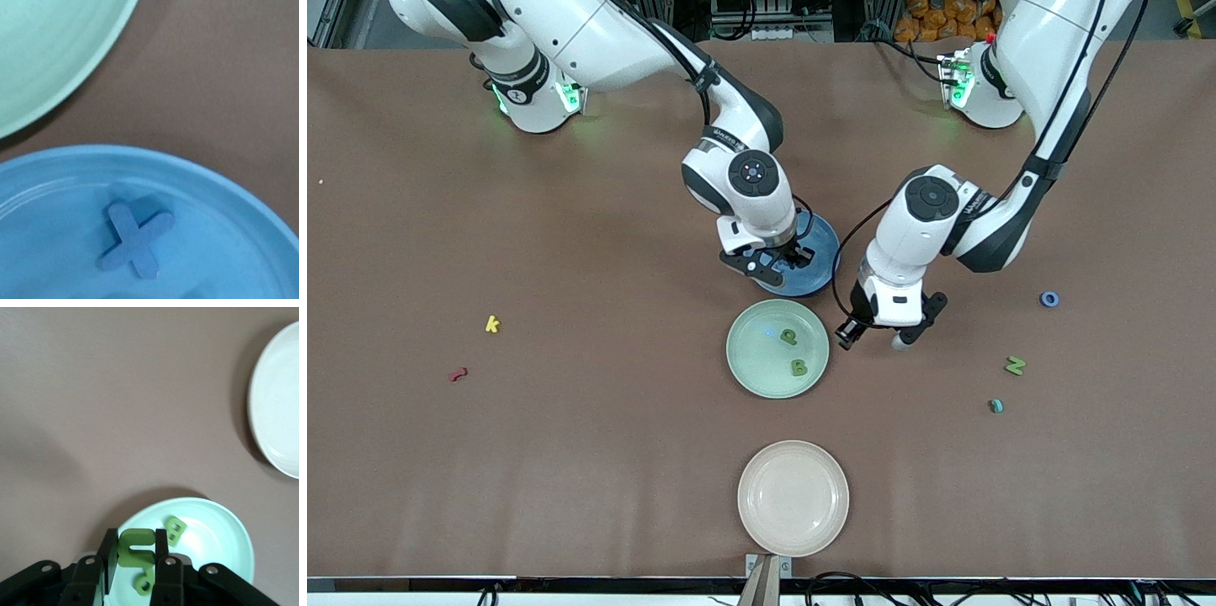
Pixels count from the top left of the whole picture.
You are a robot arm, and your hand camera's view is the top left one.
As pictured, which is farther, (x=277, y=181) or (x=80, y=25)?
(x=277, y=181)

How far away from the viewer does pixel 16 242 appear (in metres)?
0.18

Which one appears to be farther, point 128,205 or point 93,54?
point 128,205

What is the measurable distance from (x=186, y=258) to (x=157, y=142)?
0.05m

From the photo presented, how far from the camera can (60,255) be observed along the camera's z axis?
0.18 metres

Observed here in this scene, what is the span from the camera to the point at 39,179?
16.7cm

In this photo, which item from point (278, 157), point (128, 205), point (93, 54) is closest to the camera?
point (93, 54)

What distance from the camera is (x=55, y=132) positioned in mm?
185

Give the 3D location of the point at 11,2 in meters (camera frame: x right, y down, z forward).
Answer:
(-0.054, -0.057, 0.164)

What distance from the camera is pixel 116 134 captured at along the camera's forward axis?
7.37 inches

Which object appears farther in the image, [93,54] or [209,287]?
[209,287]

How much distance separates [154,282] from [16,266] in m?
0.06

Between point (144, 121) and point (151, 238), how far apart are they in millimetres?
51

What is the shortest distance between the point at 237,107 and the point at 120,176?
0.193 ft

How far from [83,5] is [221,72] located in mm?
64

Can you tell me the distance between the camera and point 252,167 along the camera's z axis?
191mm

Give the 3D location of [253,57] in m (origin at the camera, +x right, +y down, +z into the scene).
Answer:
(0.042, -0.038, 0.184)

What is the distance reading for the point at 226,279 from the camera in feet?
0.59

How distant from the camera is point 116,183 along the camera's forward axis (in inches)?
6.73

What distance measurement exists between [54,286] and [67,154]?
63mm

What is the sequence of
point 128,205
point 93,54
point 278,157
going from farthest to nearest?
1. point 278,157
2. point 128,205
3. point 93,54

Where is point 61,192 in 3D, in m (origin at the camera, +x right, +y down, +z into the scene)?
(-0.036, 0.018, 0.171)

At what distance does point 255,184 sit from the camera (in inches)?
7.56
